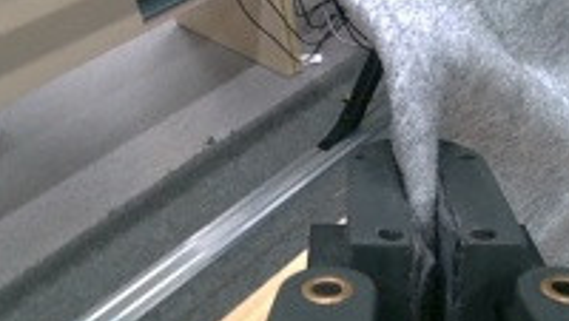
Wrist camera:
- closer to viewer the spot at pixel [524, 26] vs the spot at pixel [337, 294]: The spot at pixel [337, 294]
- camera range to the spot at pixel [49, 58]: 129.6 cm
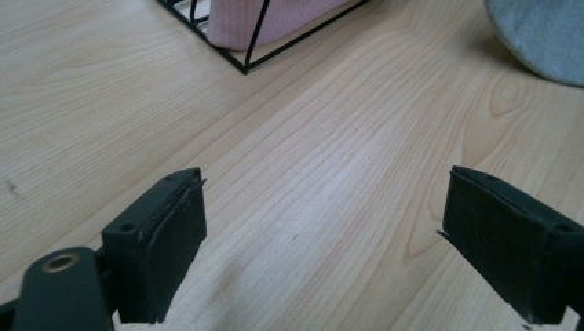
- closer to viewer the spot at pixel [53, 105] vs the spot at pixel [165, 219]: The spot at pixel [165, 219]
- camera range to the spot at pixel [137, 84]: 19.3 cm
